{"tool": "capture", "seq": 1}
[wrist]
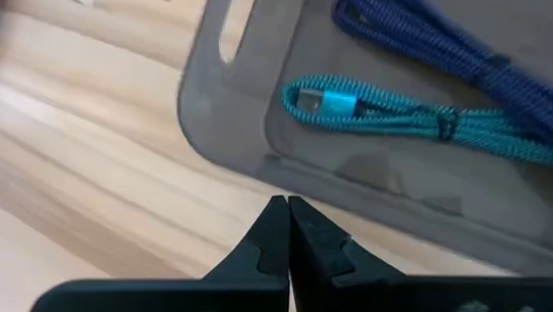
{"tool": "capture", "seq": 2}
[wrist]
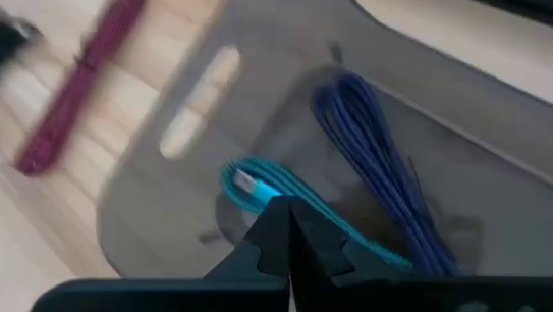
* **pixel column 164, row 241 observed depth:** 21 centimeters
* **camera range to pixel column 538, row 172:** 16 centimeters
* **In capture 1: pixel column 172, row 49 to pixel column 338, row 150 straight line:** 13 centimeters
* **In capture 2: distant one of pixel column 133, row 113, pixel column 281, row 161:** pixel column 133, row 113
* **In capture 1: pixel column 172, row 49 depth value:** 22 centimeters
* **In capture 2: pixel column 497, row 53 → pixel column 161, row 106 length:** 20 centimeters
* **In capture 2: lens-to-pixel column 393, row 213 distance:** 17 centimeters
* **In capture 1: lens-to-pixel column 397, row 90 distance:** 19 centimeters
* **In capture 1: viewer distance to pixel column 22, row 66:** 25 centimeters
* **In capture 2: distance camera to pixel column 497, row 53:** 17 centimeters
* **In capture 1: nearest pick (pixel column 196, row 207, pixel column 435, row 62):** pixel column 435, row 62
